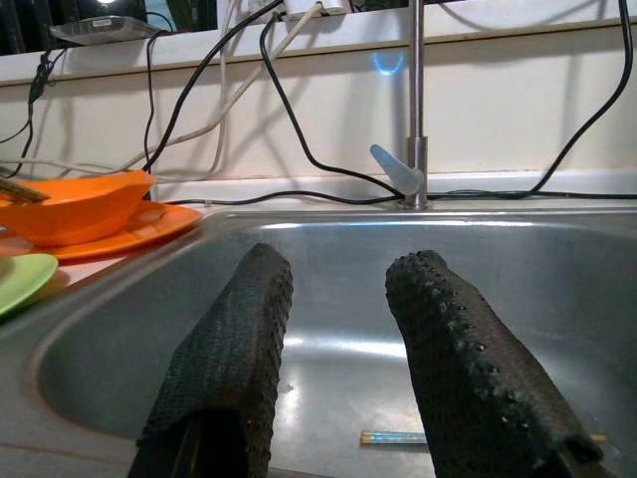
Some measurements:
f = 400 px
Input: Depth reading at the faucet @ (413, 119)? Tell me briefly.
Output: 0.459 metres from the camera.
Input: How far from the camera would you say the thin stick-like utensil @ (393, 436) is? Tell me briefly.
Output: The camera is 0.378 metres from the thin stick-like utensil @ (393, 436).
Input: So is the spot at pixel (147, 119) further from the camera than 0.4 metres, would you say? Yes or no?
Output: Yes.
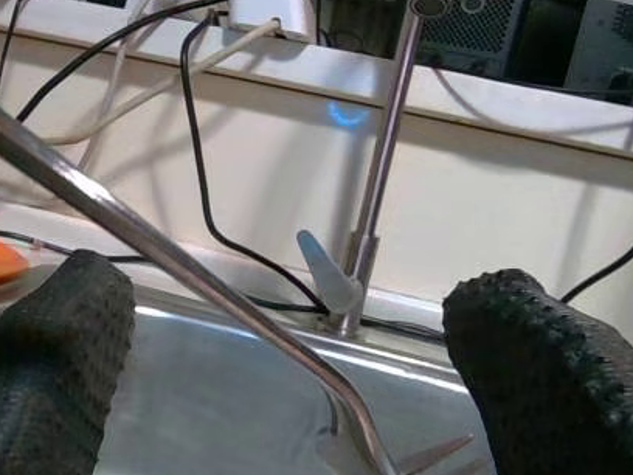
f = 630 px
Input: Depth reading at the spot at pixel (588, 291)? Tell me briefly.
Output: 0.567 metres from the camera.
Input: How far from the camera would you say the fork @ (241, 309) is? Tell me briefly.
Output: The camera is 0.111 metres from the fork @ (241, 309).
Input: So is the spot at pixel (441, 143) further from the camera than 0.4 metres, would you say? Yes or no?
Output: Yes.
